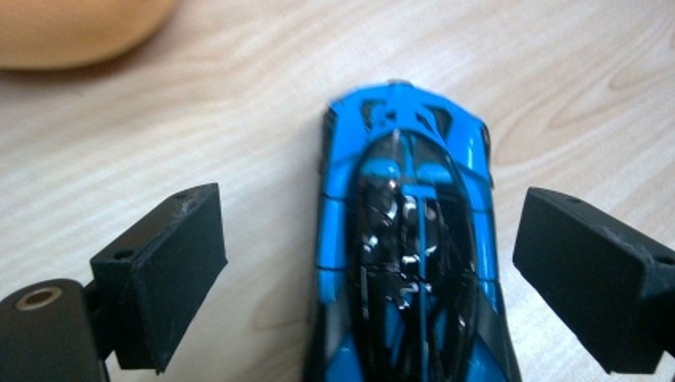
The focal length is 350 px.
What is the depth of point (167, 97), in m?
0.162
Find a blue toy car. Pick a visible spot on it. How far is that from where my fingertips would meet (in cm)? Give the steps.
Where the fingertips would meet: pixel (366, 214), depth ~ 11.4 cm
Blue toy car: pixel (411, 319), depth ~ 10.1 cm
Ahead = object depth - fingertip depth = 10.1 - 11.4 = -1.3 cm
Right of the fingertips ~ 1.2 cm
Down from the fingertips ~ 3.0 cm
Total distance = sqrt(ahead**2 + right**2 + down**2) = sqrt((-1.3)**2 + 1.2**2 + 3.0**2) = 3.5 cm
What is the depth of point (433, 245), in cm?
11.0
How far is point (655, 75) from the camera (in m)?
0.193
